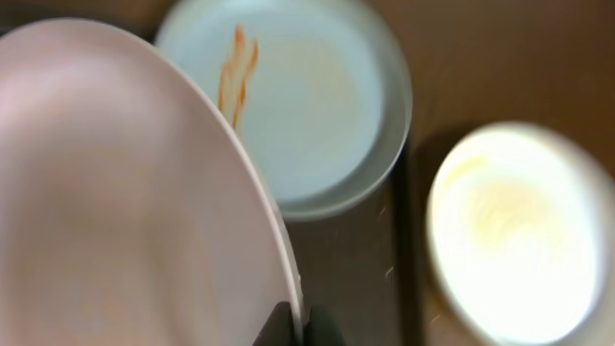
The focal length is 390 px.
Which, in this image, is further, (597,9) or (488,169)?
(597,9)

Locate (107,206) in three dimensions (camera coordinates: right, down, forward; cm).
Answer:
(-6.5, 1.1, 12.5)

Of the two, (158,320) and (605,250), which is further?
(605,250)

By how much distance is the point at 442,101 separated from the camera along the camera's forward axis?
358 millimetres

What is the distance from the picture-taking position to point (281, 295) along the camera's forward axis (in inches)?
3.91

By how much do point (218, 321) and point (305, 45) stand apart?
263mm

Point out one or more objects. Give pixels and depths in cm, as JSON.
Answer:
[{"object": "pale pink plate", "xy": [87, 229], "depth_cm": 12.9}]

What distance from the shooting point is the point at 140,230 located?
12.1 centimetres

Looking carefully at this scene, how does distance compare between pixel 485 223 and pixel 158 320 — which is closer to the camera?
pixel 158 320

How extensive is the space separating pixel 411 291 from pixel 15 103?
254 millimetres

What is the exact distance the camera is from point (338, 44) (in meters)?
0.33

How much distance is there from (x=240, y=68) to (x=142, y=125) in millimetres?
197

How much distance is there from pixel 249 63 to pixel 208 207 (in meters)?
0.22

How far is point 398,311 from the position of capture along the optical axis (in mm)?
273

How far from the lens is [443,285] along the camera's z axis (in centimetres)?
27.7

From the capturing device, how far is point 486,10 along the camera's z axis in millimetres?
422

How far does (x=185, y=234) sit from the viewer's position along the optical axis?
0.11 metres

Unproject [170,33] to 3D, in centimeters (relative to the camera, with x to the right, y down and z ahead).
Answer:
(-10.4, -10.6, 29.4)
